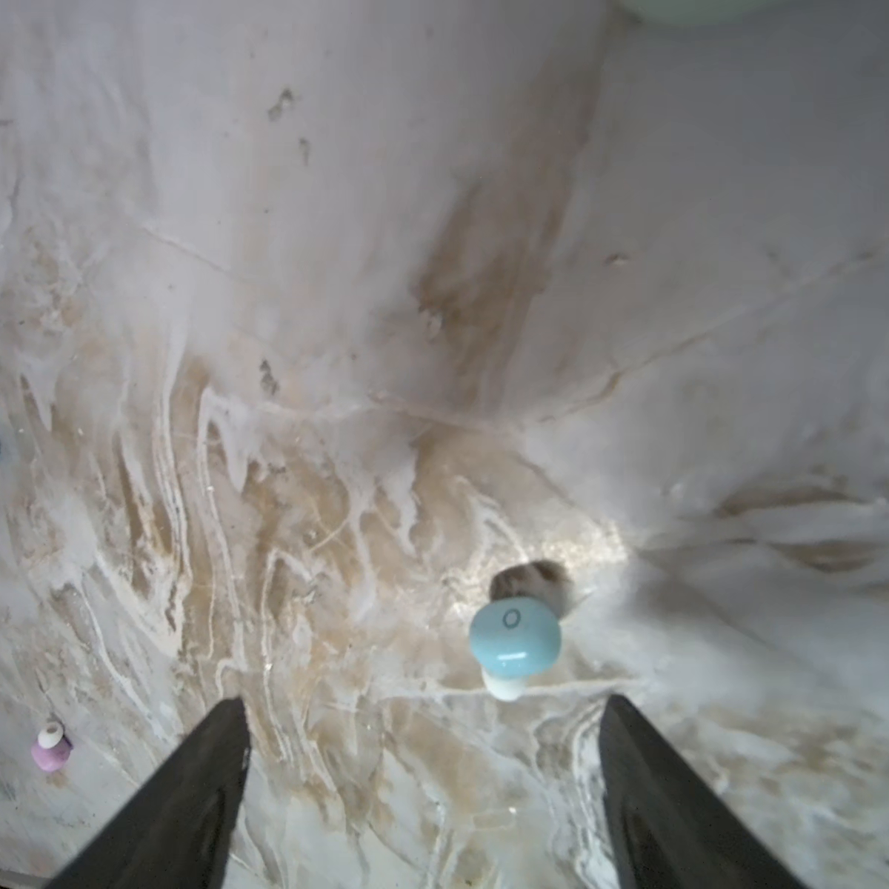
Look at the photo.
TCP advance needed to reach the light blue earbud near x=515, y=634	17 mm
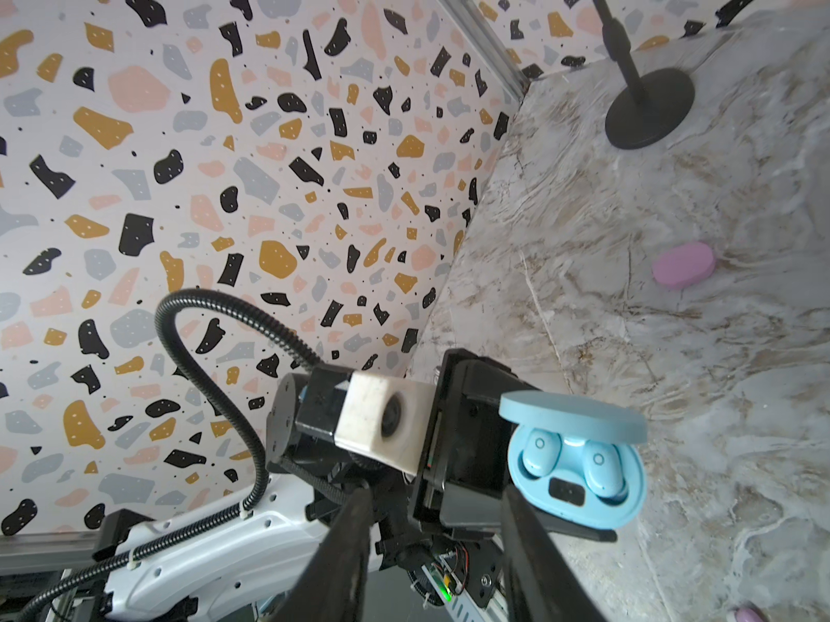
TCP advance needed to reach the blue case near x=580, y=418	37 mm
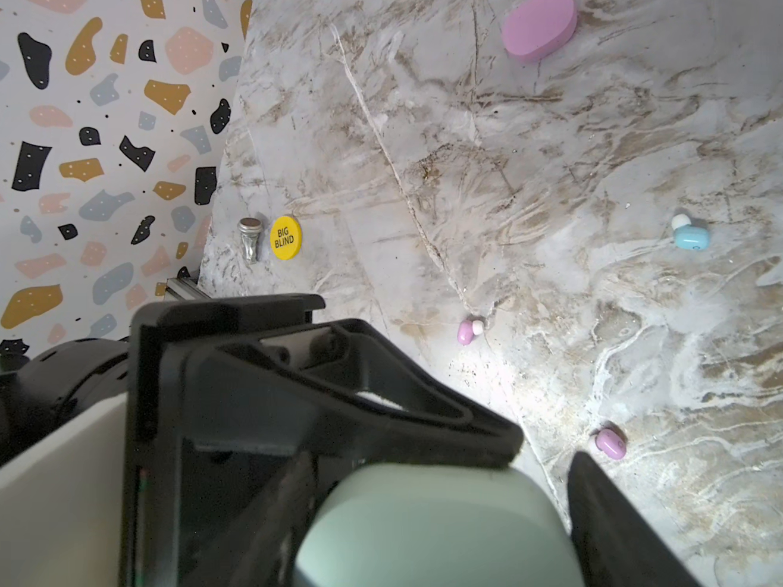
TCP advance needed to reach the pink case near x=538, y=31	298 mm
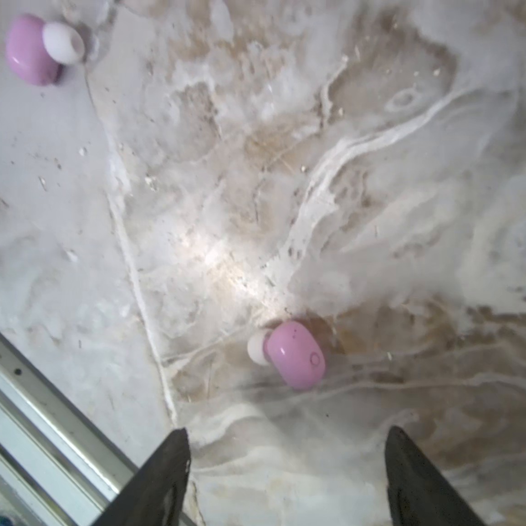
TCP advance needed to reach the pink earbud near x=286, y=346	17 mm
